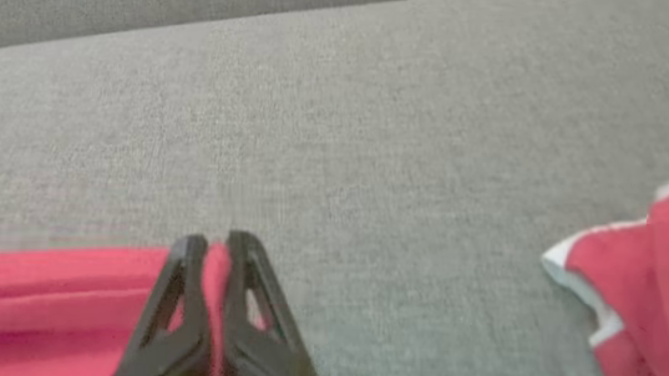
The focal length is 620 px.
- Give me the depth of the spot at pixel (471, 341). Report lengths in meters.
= 0.167
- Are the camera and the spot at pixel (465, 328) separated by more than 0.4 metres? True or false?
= false
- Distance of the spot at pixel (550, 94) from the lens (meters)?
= 0.238
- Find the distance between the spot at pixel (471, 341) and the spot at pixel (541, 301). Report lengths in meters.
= 0.023
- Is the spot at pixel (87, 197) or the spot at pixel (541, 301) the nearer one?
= spot at pixel (541, 301)
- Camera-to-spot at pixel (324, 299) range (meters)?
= 0.175
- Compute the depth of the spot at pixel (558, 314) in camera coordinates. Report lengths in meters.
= 0.174
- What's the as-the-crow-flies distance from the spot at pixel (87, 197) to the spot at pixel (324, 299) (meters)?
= 0.092
